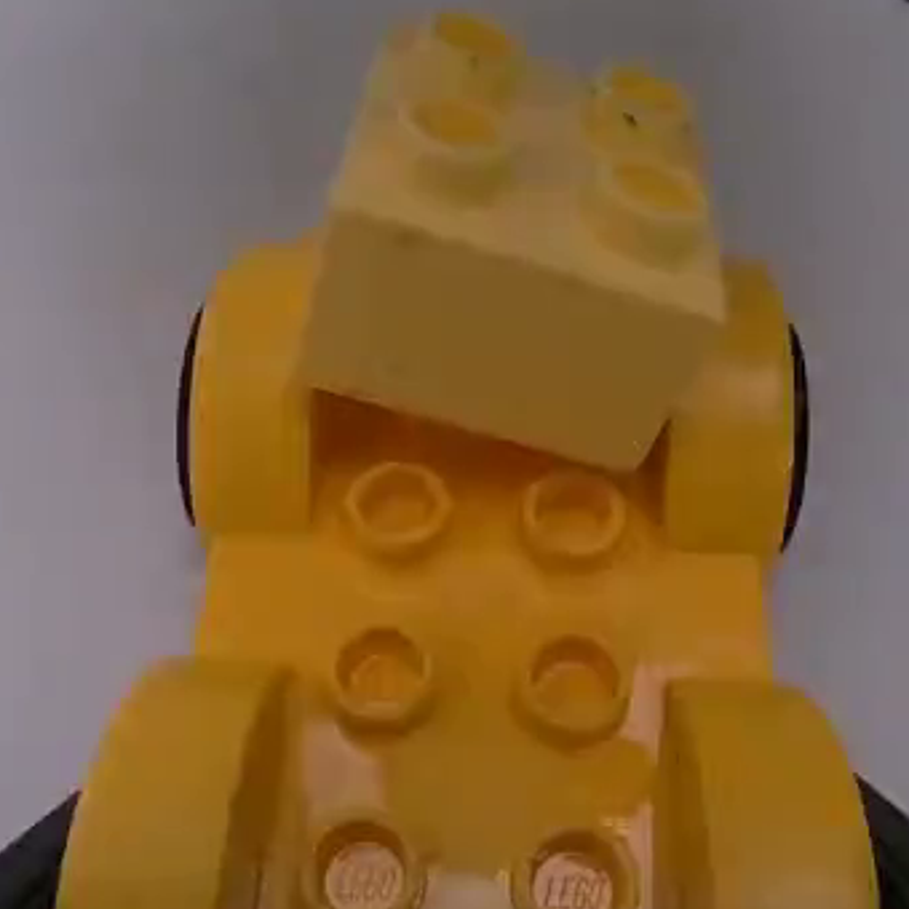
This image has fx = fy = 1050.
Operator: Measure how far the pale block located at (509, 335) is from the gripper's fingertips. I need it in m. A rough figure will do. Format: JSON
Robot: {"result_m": 0.05}
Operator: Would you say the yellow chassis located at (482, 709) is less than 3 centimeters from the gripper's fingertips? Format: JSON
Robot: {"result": true}
